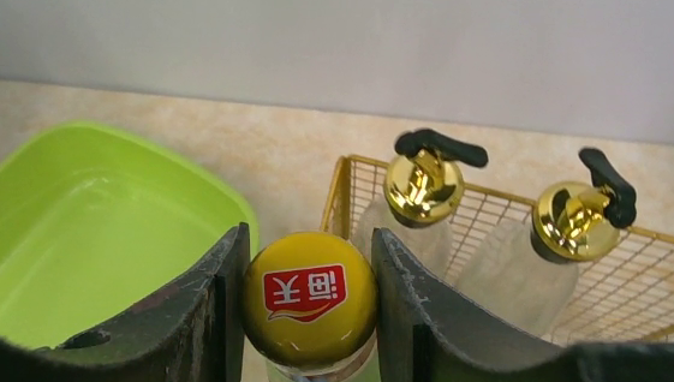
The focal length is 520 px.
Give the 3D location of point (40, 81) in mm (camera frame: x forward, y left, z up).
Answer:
(644, 378, 140)

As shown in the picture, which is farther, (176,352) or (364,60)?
(364,60)

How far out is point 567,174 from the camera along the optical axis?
571mm

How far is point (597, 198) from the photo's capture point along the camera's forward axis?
203 mm

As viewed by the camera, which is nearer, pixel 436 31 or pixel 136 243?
pixel 436 31

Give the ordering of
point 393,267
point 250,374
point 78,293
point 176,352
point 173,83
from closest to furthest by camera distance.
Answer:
point 176,352 → point 393,267 → point 250,374 → point 78,293 → point 173,83

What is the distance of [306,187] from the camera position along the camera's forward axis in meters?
0.568

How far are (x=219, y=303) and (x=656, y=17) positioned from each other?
0.486 metres

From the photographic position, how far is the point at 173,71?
593 millimetres

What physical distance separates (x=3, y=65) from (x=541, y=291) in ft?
2.189

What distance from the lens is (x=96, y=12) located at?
20.78 inches

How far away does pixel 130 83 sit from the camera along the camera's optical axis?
0.626 metres

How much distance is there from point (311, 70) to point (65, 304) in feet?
1.134

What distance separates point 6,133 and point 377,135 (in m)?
0.444

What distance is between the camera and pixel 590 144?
59.0 centimetres

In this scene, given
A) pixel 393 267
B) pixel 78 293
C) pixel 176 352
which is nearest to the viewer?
pixel 176 352

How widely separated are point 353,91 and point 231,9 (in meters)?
0.162

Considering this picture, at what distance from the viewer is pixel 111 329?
0.079m

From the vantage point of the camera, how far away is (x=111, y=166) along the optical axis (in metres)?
0.553

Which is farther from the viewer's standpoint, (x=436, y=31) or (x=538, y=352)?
(x=436, y=31)

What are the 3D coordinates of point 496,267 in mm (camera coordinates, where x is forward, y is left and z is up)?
(276, -84, -40)

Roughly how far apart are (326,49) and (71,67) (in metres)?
0.322

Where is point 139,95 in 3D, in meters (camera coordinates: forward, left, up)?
(0.632, 0.244, 0.118)
